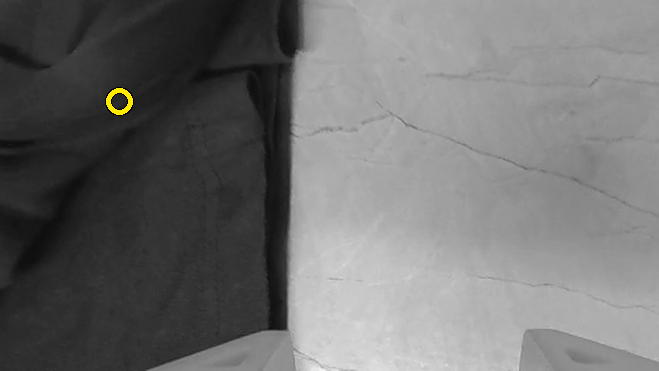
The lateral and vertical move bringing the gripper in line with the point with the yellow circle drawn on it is 4 inches to the left and 1 inch up.
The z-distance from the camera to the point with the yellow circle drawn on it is 7 inches.
